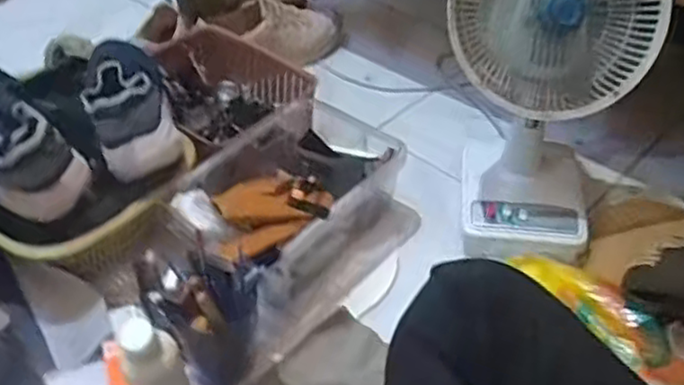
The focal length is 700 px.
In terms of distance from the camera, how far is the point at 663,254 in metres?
0.73

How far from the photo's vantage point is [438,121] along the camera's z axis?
98.1 centimetres

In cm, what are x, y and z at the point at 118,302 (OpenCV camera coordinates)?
(-24.0, 11.8, 74.8)

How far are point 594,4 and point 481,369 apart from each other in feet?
1.37

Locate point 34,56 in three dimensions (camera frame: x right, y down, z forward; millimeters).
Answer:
(-513, -227, 1142)

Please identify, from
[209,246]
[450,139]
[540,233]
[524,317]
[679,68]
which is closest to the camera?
[524,317]

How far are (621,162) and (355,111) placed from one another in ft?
1.22

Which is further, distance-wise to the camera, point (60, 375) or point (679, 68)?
point (679, 68)

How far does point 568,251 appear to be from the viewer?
2.539 ft

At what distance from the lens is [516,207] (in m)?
0.78

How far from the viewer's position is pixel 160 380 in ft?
1.89

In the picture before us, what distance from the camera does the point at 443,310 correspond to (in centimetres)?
52.7

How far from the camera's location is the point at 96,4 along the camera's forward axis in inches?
47.51

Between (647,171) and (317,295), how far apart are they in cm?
44.8

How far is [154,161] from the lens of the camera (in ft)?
2.41

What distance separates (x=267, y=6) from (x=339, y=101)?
0.18m

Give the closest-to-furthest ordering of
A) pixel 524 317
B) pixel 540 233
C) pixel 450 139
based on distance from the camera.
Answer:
pixel 524 317 → pixel 540 233 → pixel 450 139

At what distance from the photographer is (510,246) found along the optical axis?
30.75 inches

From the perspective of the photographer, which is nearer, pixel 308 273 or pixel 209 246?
pixel 209 246

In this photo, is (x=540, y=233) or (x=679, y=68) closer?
(x=540, y=233)

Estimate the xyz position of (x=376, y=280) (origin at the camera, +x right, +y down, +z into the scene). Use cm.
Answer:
(3.7, 9.6, 77.9)

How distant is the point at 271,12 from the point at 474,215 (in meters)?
0.46

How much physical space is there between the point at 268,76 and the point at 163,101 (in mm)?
211
